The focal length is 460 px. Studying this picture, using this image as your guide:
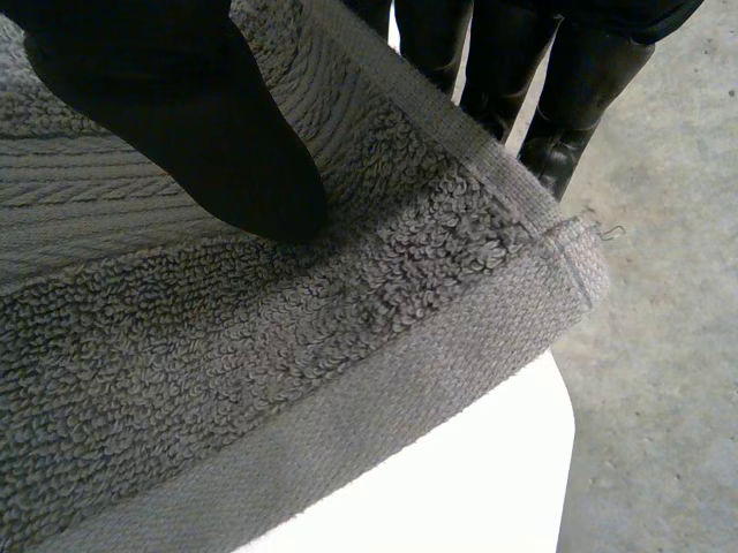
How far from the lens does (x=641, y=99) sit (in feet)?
1.531

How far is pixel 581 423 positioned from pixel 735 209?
30.4 cm

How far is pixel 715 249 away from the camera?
1.542 ft

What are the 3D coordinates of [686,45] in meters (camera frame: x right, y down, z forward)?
(0.314, -0.222, 0.439)

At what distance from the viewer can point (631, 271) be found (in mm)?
513

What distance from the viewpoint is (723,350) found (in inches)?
19.29

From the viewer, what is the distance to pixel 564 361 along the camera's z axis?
57.6 cm

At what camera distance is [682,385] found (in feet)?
1.700

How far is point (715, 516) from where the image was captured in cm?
53.8

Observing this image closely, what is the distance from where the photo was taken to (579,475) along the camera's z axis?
0.602 m

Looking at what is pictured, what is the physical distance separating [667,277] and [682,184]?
101 millimetres

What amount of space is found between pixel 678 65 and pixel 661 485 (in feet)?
1.599

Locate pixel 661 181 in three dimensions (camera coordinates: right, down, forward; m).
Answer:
(0.314, -0.097, 0.477)

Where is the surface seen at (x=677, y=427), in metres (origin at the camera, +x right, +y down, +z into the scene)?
(0.370, 0.184, 0.533)

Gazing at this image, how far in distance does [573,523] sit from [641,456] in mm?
146

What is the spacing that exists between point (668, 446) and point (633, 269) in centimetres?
22.5

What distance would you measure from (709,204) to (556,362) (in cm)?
24.6

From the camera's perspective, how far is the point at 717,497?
0.531m
